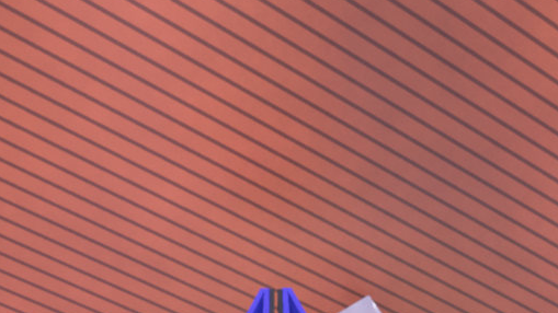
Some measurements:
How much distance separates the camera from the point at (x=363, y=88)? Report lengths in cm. approximately 17.1cm
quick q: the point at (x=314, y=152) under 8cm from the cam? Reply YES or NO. NO
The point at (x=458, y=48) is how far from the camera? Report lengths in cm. approximately 16.8cm
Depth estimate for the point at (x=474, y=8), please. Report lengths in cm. approximately 16.4cm
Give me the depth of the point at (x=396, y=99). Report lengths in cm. approximately 17.3cm
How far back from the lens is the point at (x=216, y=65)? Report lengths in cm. approximately 16.6cm
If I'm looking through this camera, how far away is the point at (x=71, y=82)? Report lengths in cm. approximately 16.5cm
